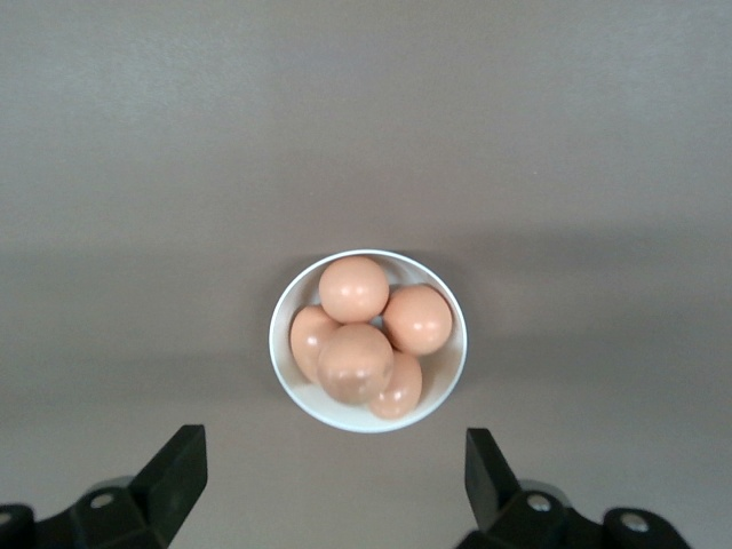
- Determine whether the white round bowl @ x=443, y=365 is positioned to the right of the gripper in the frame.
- Yep.
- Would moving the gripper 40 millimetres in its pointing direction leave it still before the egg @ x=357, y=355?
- Yep.
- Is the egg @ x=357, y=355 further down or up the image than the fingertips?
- Up.
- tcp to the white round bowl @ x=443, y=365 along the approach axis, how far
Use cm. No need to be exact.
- 12 centimetres.
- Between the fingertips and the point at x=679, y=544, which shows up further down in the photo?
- The point at x=679, y=544.
